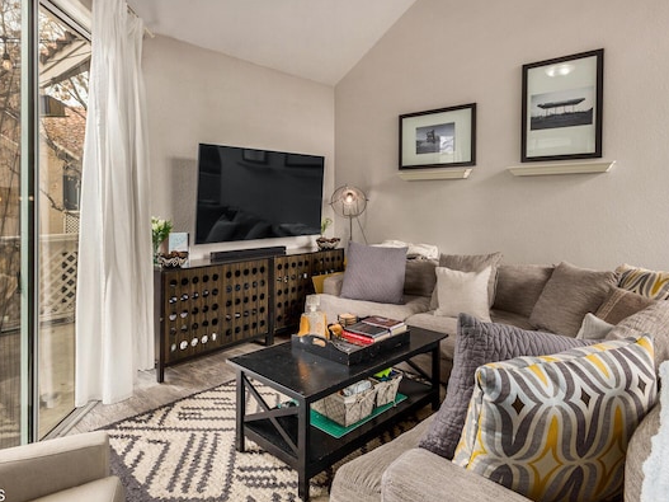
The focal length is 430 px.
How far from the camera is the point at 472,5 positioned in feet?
12.1

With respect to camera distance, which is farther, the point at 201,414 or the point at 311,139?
the point at 311,139

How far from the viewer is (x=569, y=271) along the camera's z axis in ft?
9.30

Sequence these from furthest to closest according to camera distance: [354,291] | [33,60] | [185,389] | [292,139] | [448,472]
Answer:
1. [292,139]
2. [354,291]
3. [185,389]
4. [33,60]
5. [448,472]

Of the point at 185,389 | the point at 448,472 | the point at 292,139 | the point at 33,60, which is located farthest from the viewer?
the point at 292,139

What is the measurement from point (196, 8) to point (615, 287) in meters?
3.38

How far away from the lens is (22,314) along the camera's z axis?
1.99 metres

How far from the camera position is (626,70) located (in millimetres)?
3049

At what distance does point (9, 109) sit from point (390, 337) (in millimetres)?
2070

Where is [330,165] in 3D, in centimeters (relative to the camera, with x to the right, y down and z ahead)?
(-5, -95, 476)

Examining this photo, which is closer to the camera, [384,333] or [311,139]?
[384,333]

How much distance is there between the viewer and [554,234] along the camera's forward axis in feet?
11.2

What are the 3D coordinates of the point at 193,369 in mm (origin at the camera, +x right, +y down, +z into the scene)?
(-1042, 871, 3140)

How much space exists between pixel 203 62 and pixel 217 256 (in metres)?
1.63

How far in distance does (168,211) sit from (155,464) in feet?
6.57

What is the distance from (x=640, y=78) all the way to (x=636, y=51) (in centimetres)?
19

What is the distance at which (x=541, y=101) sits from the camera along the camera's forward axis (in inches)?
133

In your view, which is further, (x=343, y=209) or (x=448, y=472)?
(x=343, y=209)

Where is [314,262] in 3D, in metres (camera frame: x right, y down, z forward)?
(-0.20, 0.11, 4.05)

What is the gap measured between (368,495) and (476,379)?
46 centimetres

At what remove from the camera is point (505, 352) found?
1.12m

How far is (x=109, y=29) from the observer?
7.99ft

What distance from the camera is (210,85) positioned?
142 inches
